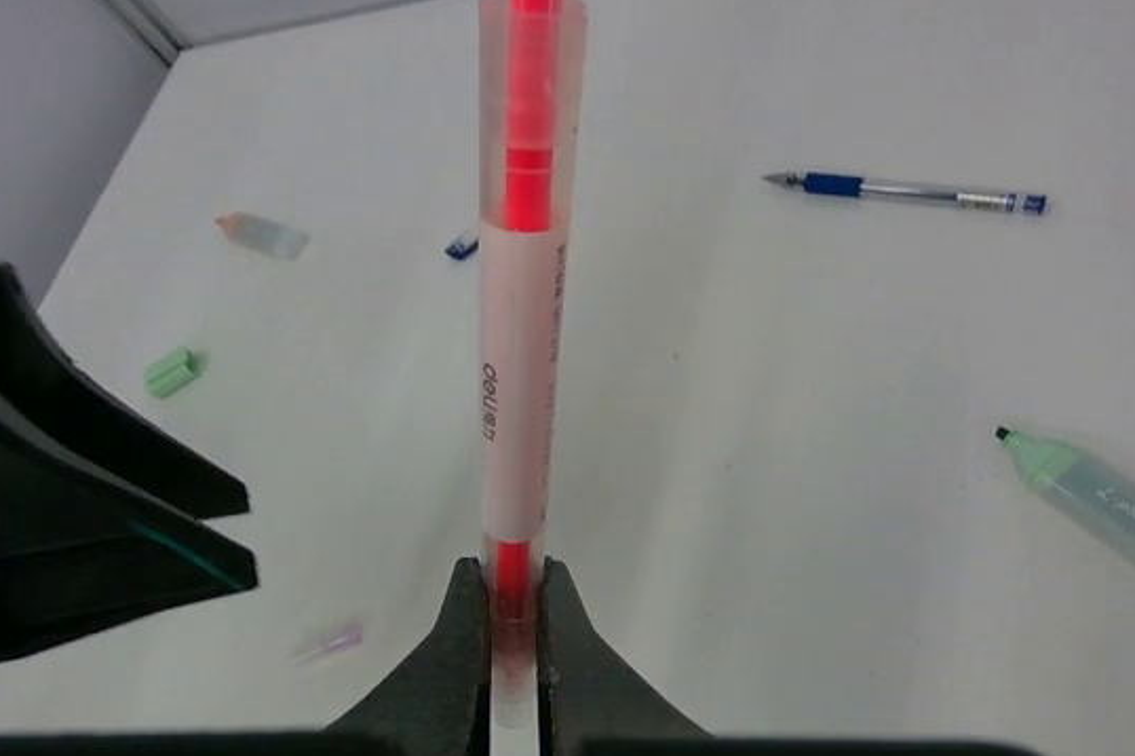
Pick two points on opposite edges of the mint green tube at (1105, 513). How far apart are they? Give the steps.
Real size ≈ 2.4 cm
Endpoints: (1092, 535), (1128, 480)
Size in pixels = sqrt((1128 - 1092)^2 + (535 - 480)^2) = 66 px
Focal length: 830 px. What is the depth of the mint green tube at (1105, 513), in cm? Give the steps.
Depth = focal length * real size / size in pixels = 830 * 2.4 / 66 = 30.2 cm
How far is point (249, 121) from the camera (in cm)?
71.7
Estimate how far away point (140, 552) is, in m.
0.24
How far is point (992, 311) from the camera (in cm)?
37.2
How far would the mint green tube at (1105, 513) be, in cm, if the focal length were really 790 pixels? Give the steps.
Depth = focal length * real size / size in pixels = 790 * 2.4 / 66 = 28.7 cm
